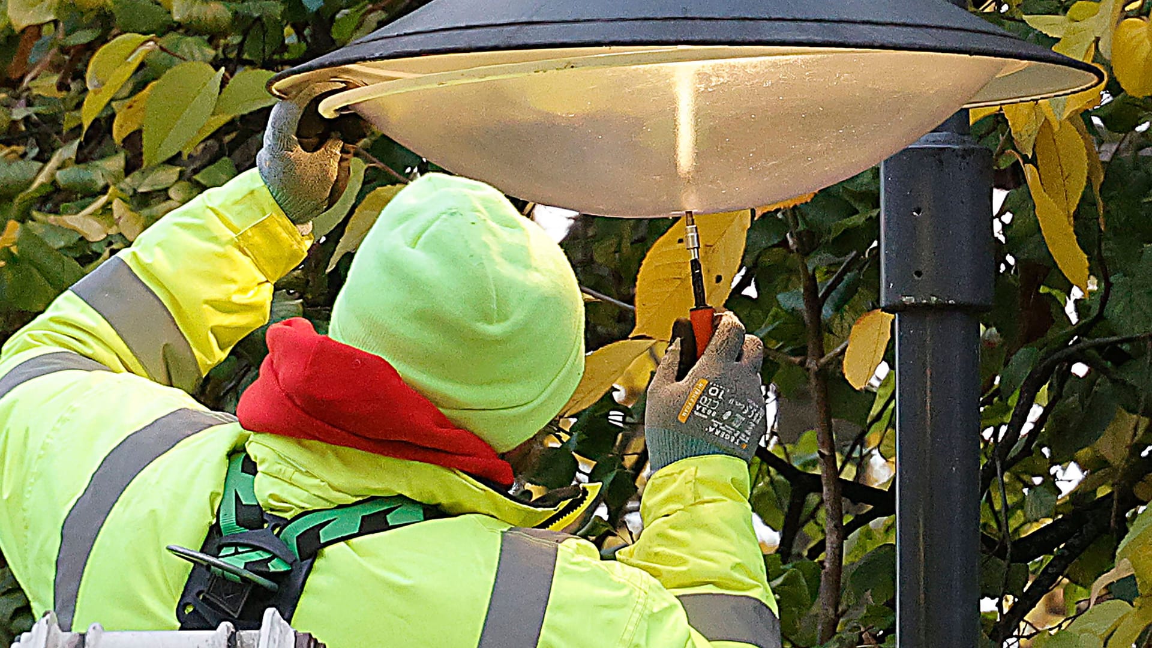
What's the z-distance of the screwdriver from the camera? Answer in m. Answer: The depth is 1.97 m.
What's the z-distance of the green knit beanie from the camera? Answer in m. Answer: The depth is 1.76 m.
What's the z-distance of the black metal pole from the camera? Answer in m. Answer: The depth is 1.99 m.
